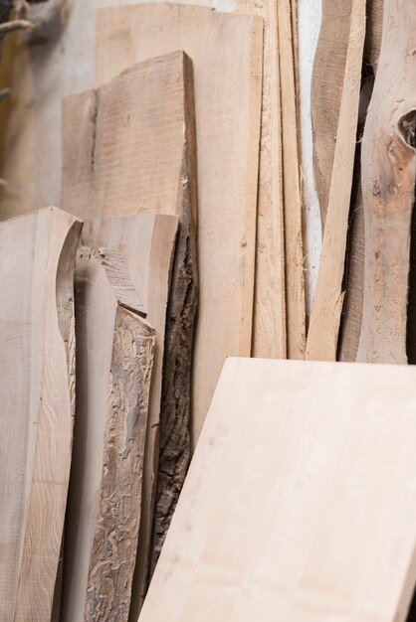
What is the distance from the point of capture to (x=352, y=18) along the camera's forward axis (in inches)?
51.6

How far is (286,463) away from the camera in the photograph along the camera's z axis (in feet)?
3.58

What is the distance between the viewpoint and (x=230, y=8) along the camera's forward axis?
5.25 ft

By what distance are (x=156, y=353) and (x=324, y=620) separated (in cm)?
63

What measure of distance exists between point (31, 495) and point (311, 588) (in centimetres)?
57

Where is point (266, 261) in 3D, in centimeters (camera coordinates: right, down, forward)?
(12, -10, 145)

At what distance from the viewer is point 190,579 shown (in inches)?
43.1

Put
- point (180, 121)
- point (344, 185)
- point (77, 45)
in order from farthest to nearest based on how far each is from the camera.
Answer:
1. point (77, 45)
2. point (180, 121)
3. point (344, 185)

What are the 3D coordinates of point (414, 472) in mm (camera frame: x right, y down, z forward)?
(271, 213, 963)

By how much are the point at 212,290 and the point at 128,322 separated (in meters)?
0.22

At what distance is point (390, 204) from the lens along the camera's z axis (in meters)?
1.18

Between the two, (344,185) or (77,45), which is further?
(77,45)

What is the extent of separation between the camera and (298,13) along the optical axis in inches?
58.4

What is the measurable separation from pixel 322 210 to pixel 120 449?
1.91 feet

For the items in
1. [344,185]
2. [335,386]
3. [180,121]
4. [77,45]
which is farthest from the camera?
[77,45]

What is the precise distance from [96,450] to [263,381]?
1.29ft

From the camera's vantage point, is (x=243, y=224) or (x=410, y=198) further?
(x=243, y=224)

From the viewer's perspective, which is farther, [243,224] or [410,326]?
[243,224]

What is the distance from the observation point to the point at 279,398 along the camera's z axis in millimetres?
1147

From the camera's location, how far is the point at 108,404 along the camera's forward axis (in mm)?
1357

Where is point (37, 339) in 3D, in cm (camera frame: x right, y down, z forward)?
(-32, 5, 138)

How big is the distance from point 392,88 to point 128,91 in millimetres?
716

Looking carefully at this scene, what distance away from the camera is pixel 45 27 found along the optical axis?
216 centimetres
